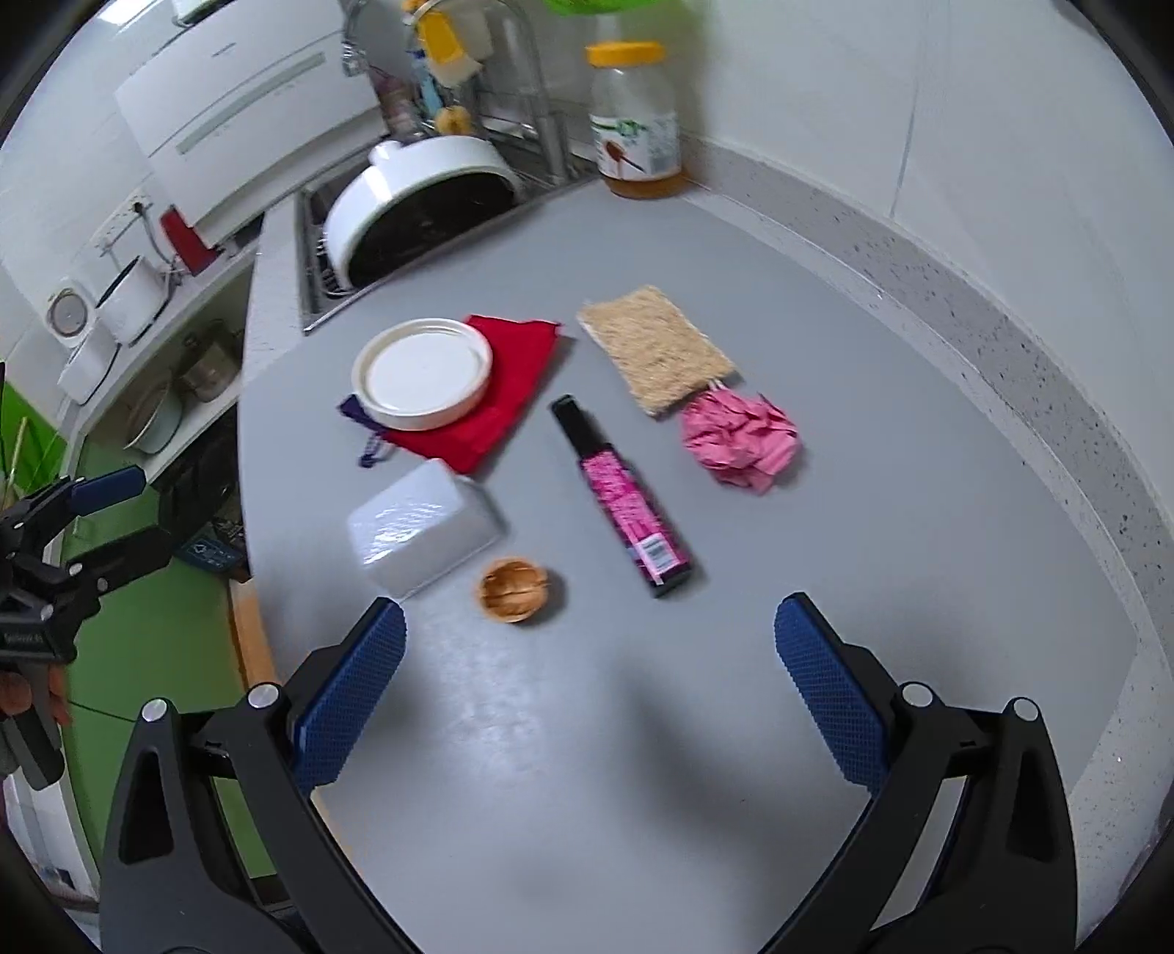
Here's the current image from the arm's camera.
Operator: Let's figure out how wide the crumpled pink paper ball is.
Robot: From the image, the width of the crumpled pink paper ball is estimated at 6.2 cm.
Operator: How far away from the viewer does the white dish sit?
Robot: The camera depth at the white dish is 28.9 cm.
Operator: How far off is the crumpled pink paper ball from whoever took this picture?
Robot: Relative to the camera, the crumpled pink paper ball sits at a depth of 22.8 cm.
